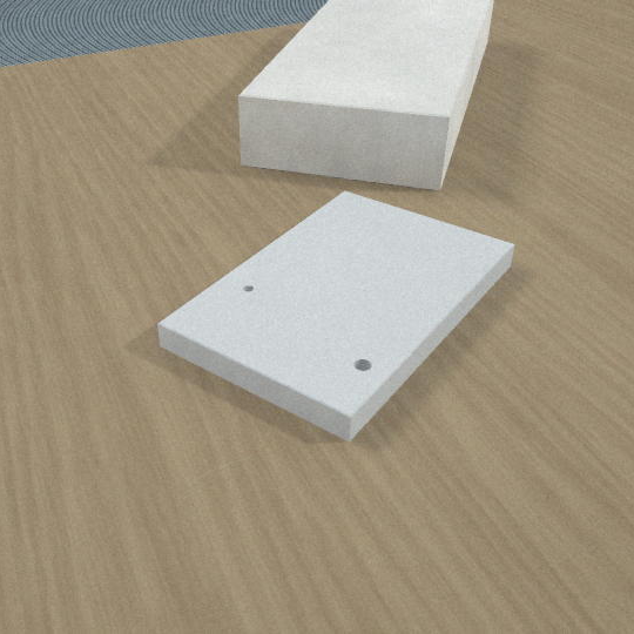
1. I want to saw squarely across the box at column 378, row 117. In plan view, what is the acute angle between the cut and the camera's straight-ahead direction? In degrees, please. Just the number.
75
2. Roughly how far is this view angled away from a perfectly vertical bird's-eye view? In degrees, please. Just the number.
53
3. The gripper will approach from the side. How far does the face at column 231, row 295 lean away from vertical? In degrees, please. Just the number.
90
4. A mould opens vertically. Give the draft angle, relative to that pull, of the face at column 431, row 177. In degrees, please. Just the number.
0
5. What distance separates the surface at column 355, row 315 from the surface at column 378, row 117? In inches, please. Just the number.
5
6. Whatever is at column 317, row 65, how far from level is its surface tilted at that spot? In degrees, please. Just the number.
0
